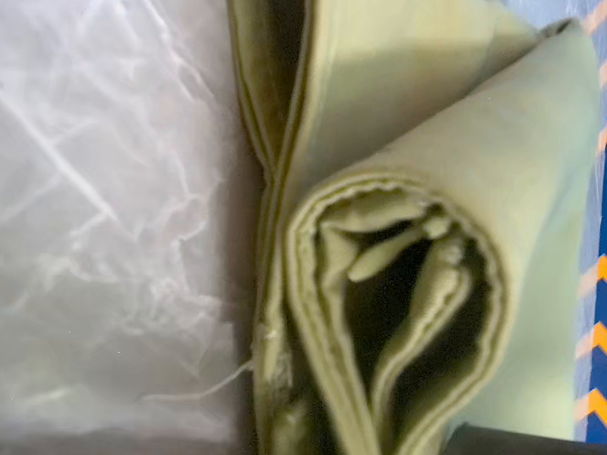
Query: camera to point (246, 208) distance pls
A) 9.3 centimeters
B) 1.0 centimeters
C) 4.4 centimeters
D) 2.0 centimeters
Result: A)
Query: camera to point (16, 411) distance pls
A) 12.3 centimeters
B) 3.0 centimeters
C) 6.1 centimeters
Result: C)
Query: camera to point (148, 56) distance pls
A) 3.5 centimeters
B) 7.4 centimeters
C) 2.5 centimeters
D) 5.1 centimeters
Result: B)
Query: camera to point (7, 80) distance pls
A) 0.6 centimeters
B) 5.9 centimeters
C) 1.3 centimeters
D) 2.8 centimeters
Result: B)
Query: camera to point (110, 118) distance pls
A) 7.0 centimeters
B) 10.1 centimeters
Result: A)
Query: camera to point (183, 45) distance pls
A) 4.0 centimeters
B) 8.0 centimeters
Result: B)
